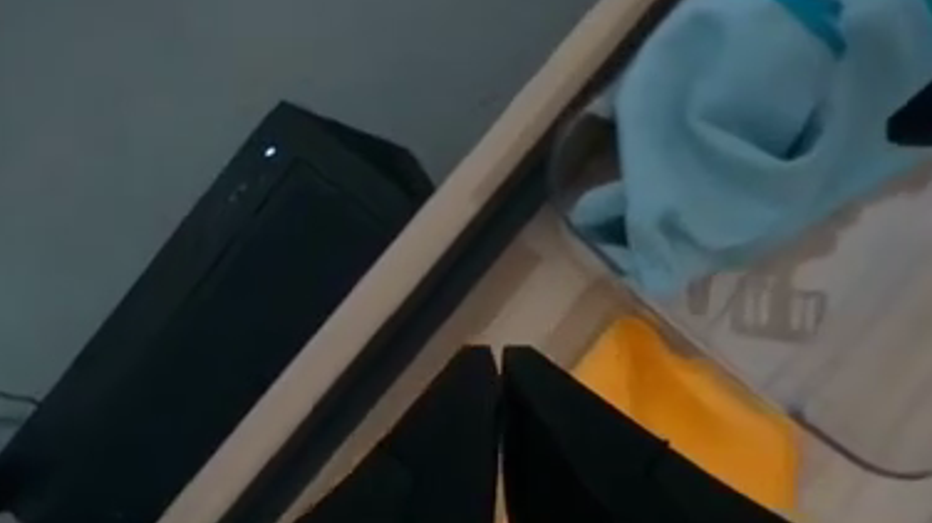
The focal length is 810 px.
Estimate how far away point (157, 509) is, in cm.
71.2
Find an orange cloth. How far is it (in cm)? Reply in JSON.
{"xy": [665, 390], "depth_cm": 35.4}
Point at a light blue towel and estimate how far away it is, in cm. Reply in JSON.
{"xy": [782, 63], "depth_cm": 32.4}
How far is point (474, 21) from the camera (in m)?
1.262
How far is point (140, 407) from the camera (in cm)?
72.4
